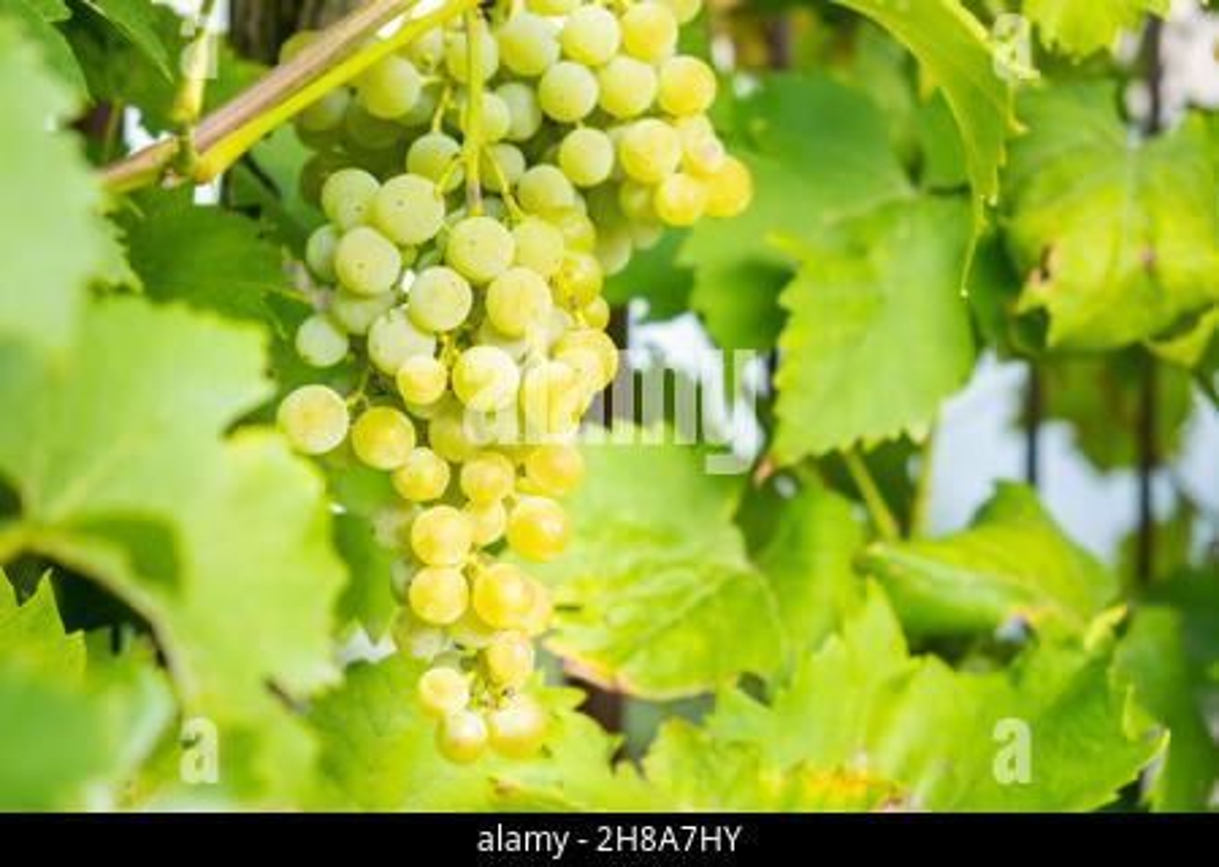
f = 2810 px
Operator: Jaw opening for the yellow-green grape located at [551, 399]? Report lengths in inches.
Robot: 0.5 in
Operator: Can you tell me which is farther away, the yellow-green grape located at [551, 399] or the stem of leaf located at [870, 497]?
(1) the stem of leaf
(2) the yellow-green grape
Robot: (1) the stem of leaf
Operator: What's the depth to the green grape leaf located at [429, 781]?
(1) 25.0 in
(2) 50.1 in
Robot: (1) 25.0 in
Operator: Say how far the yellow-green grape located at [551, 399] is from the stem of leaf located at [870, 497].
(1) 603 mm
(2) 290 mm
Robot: (2) 290 mm
